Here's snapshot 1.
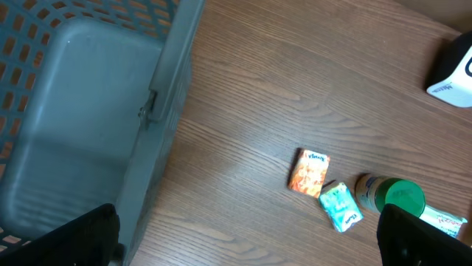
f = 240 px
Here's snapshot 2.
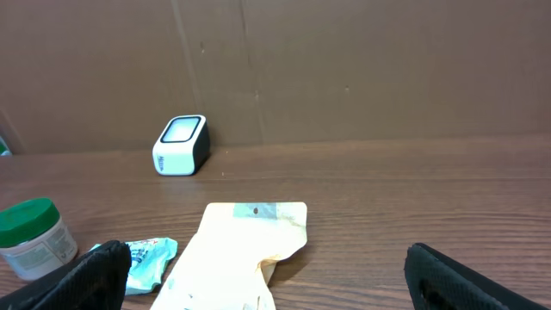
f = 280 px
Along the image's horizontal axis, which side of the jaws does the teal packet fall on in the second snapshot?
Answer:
left
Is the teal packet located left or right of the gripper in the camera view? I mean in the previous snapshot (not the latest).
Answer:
right
